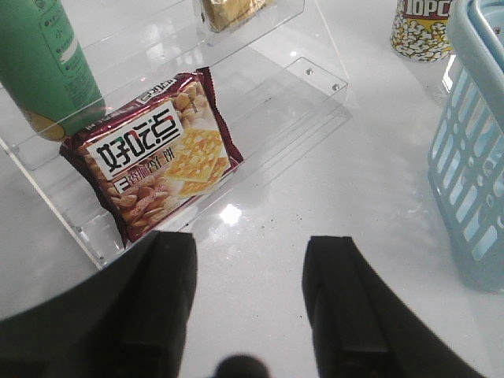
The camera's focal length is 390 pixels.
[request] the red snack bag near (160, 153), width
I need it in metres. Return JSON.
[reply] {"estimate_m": 0.137}
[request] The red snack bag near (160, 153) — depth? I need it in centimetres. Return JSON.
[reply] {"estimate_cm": 34.7}
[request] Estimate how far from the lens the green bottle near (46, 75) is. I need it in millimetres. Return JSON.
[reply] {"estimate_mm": 290}
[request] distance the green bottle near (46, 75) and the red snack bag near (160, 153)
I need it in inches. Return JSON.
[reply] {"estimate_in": 4.2}
